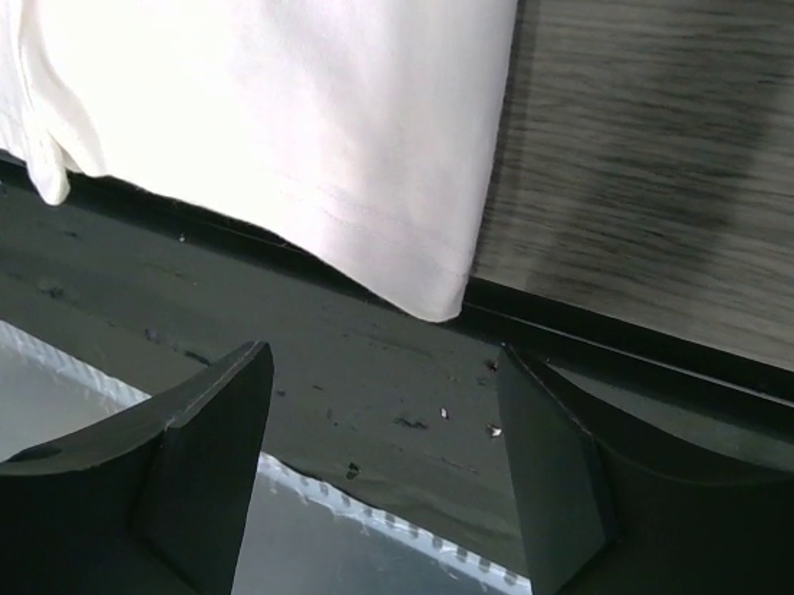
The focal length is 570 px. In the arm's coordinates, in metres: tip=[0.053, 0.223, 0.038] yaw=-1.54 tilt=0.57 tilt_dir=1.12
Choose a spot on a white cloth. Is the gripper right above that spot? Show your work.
White cloth: at (308, 93)
Where the gripper would land: (426, 310)
Gap right in the image ≈ -0.031 m
Gap up in the image ≈ 0.061 m
Image right, in the arm's axes = (cos(yaw), sin(yaw)) = (cos(-1.54), sin(-1.54)) = (0.031, -1.000)
Image up, in the arm's axes = (-sin(yaw), cos(yaw)) = (1.000, 0.031)
Move = gap right × image right + gap up × image up = -0.031 × (0.031, -1.000) + 0.061 × (1.000, 0.031) = (0.060, 0.033) m
New position = tip + move = (0.053, 0.223) + (0.060, 0.033) = (0.113, 0.256) m
Length of the move = √(0.060² + 0.033²) = 0.068 m
Lined up (within 0.02 m)? 0.068 ≥ 0.02, so no
